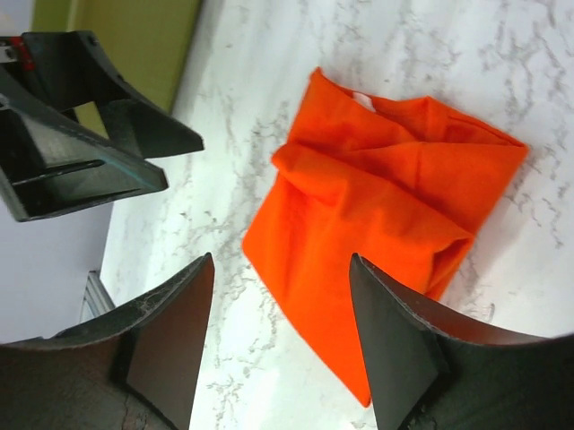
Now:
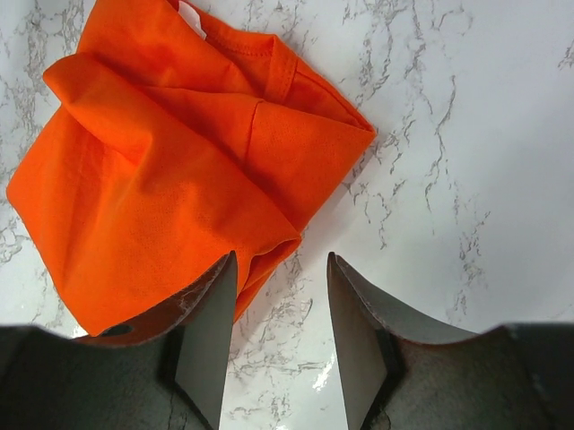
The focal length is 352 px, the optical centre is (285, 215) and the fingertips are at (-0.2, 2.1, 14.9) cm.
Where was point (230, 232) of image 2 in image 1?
[413, 236]
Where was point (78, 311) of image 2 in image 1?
[296, 318]
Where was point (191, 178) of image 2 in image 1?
[377, 206]
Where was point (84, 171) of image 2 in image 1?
[295, 219]
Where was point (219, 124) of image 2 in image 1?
[392, 166]
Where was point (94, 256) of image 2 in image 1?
[308, 275]
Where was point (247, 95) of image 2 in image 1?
[411, 142]
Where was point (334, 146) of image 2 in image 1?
[491, 164]
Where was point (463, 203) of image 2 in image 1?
out of view
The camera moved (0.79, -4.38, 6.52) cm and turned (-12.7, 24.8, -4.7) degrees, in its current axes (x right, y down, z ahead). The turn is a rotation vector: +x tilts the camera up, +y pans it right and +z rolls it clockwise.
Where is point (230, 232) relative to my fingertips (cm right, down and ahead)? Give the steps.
In image 1: (413, 236)
Lens distortion: small
With the camera's turn undone = (413, 236) rotated by (12.7, -24.8, 4.7) degrees = (256, 161)
Shift in y = 161 - 232 = -71 px
Pixels from centre = 161 - 215 = -54 px
Depth = (focal length · move down - pixels from centre · move ahead) / shift = (352 · (-4.38) - (-54) · 6.52) / (-71) = (-1541.76 - (-352.08)) / (-71) = -1189.68 / (-71) = 16.8 cm
Right of the camera = (x - centre x) · depth / focal length = (230 - 285) · 16.8 / 352 = -2.6 cm
Down from the camera = (y - centre y) · depth / focal length = (232 - 215) · 16.8 / 352 = 0.8 cm
From the fingertips = (right, down, depth) - fingertips = (-2.6, 0.8, 16.8) - (-0.2, 2.1, 14.9) = (-2.4, -1.3, 1.9) cm
Would closing now pinch that exact spot? no
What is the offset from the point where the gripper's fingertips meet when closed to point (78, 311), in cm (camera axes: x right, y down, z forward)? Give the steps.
In image 1: (296, 318)
Lens distortion: small
With the camera's turn undone = (296, 318) rotated by (12.7, -24.8, 4.7) degrees = (132, 235)
Shift in y = 235 - 311 = -76 px
Pixels from centre = 235 - 215 = 20 px
Depth = (focal length · move down - pixels from centre · move ahead) / shift = (352 · (-4.38) - 20 · 6.52) / (-76) = (-1541.76 - 130.4) / (-76) = -1672.16 / (-76) = 22.0 cm
Right of the camera ≈ -13.1 cm
Down from the camera ≈ 6.1 cm
From the fingertips = (right, down, depth) - fingertips = (-13.1, 6.1, 22.0) - (-0.2, 2.1, 14.9) = (-12.9, 4.0, 7.1) cm
Would closing now pinch that exact spot? no
